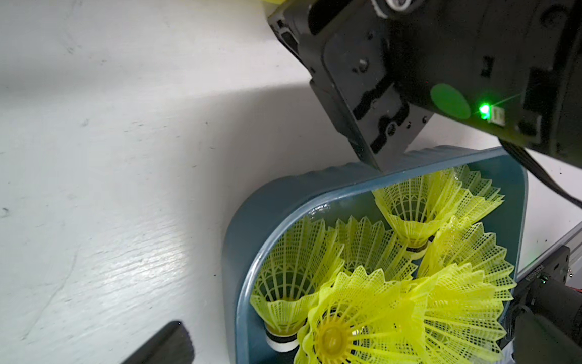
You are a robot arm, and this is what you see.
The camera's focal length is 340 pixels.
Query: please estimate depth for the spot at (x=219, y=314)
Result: Approximately 9.1 inches.
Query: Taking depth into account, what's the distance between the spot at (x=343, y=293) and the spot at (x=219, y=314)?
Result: About 3.1 inches.
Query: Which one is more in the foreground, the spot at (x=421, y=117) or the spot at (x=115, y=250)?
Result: The spot at (x=421, y=117), it seems.
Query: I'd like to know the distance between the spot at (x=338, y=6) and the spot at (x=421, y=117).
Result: 2.1 inches
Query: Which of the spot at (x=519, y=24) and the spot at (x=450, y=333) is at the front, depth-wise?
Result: The spot at (x=519, y=24) is nearer.
